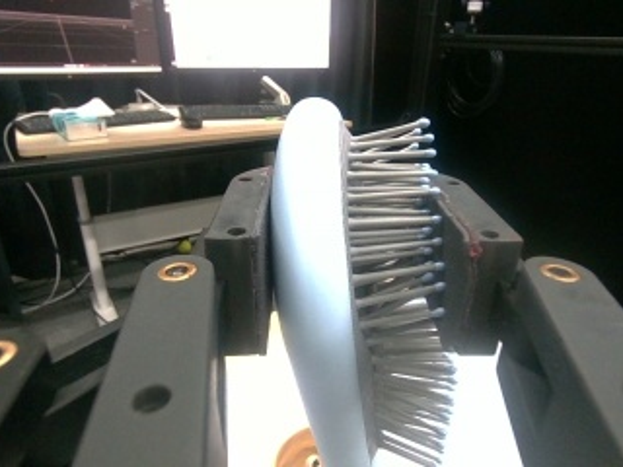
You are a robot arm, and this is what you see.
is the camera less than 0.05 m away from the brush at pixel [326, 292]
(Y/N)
N

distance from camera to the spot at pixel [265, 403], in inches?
around 16.6 in

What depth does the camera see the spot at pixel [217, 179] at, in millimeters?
around 1832 mm

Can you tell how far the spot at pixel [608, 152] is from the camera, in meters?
around 1.078 m

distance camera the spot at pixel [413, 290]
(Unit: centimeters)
around 9.7 cm

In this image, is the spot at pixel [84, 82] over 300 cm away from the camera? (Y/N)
N

